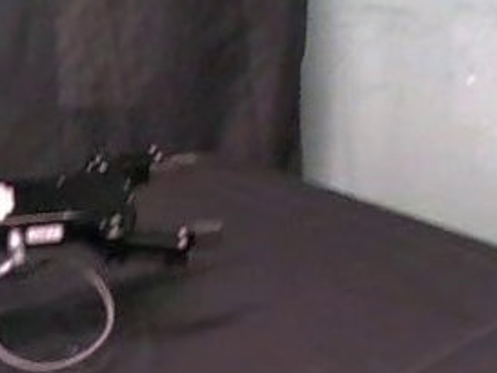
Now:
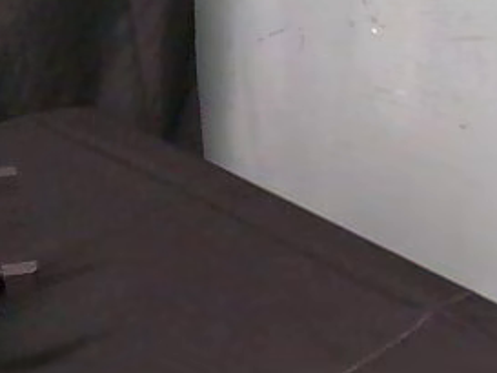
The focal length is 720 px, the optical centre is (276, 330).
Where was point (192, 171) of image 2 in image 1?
[314, 195]
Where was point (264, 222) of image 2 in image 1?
[387, 229]
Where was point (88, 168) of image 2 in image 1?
[221, 194]
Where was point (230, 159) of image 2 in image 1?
hidden
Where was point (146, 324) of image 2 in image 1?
[294, 301]
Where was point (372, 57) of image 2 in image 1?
[469, 103]
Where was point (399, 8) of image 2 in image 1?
[495, 57]
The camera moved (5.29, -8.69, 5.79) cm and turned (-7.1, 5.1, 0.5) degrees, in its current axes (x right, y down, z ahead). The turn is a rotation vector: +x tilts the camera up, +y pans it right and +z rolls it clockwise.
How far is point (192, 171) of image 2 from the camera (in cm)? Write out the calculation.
Match in image 1: (314, 195)
Lens distortion: small
With the camera's turn undone = (314, 195) rotated by (7.1, -5.1, -0.5) degrees = (248, 100)
Shift in y = 100 - 171 = -71 px
Pixels from centre = 100 - 330 = -230 px
Depth = (focal length · move down - pixels from centre · move ahead) / shift = (720 · (-8.69) - (-230) · 5.79) / (-71) = (-6256.8 - (-1331.7)) / (-71) = -4925.1 / (-71) = 69.4 cm
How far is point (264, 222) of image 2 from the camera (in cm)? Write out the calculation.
Match in image 1: (387, 229)
Lens distortion: small
With the camera's turn undone = (387, 229) rotated by (7.1, -5.1, -0.5) degrees = (323, 137)
Shift in y = 137 - 222 = -85 px
Pixels from centre = 137 - 330 = -193 px
Depth = (focal length · move down - pixels from centre · move ahead) / shift = (720 · (-8.69) - (-193) · 5.79) / (-85) = (-6256.8 - (-1117.47)) / (-85) = -5139.33 / (-85) = 60.5 cm
